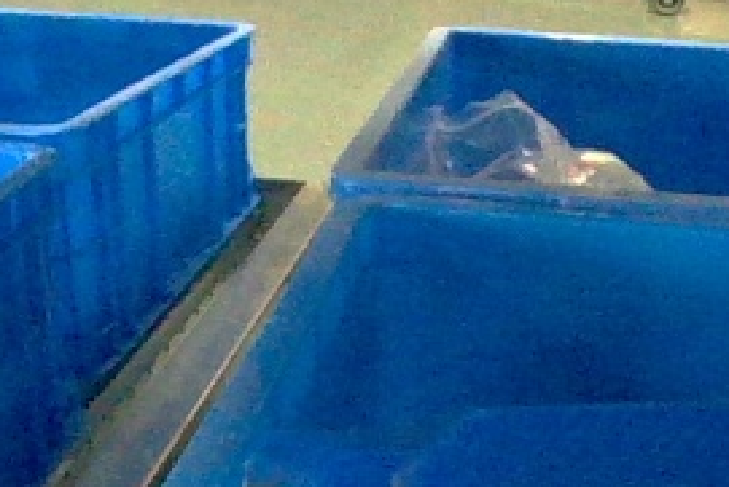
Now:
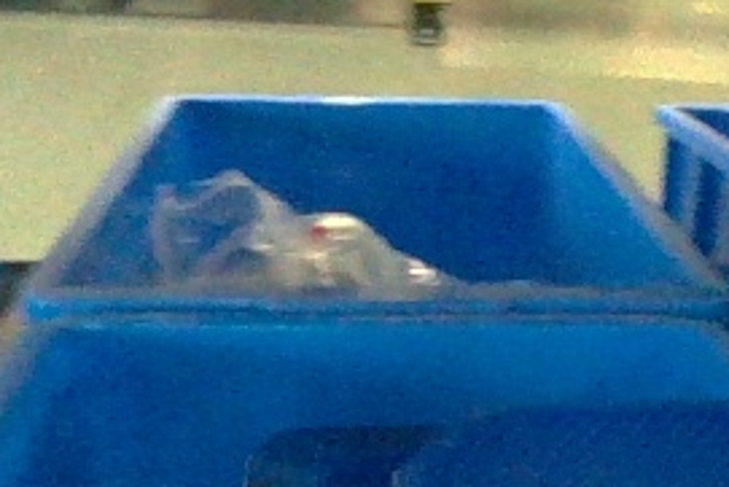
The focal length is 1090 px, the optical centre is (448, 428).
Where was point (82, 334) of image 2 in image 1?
[389, 212]
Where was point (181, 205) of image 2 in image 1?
[452, 127]
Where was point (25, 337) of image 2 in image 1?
[338, 211]
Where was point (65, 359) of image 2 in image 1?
[373, 233]
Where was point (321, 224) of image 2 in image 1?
[581, 158]
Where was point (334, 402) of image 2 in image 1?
[618, 301]
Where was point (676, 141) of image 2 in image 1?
out of view
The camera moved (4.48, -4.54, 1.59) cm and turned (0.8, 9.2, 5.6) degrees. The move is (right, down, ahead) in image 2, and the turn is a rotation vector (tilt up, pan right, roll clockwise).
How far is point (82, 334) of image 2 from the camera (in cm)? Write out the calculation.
In image 1: (389, 212)
Lens distortion: small
Corrected for the turn = (389, 212) rotated by (-0.8, -9.2, -5.6) degrees = (190, 239)
Parallax in x = 190 - 82 = 108 px
Pixels from centre = 190 - 448 = -258 px
Depth = (focal length · move right - pixels from centre · move ahead) / parallax = (1090 · 4.48 - (-258) · 1.59) / 108 = (4883.2 - (-410.22)) / 108 = 5293.42 / 108 = 49.0 cm
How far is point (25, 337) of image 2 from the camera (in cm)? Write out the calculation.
In image 1: (338, 211)
Lens distortion: small
Corrected for the turn = (338, 211) rotated by (-0.8, -9.2, -5.6) degrees = (137, 241)
Parallax in x = 137 - 25 = 112 px
Pixels from centre = 137 - 448 = -311 px
Depth = (focal length · move right - pixels from centre · move ahead) / parallax = (1090 · 4.48 - (-311) · 1.59) / 112 = (4883.2 - (-494.49)) / 112 = 5377.69 / 112 = 48.0 cm
